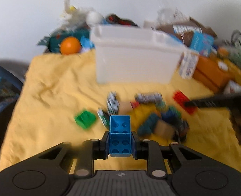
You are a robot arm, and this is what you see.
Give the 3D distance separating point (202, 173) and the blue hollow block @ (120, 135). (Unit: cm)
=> 9.6 cm.
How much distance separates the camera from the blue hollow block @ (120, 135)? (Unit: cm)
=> 13.4 cm.
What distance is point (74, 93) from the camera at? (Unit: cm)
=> 30.2 cm.
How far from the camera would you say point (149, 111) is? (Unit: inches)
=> 10.6 in.
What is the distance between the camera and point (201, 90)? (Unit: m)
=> 0.389 m.
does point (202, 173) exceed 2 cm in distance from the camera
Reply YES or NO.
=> YES.
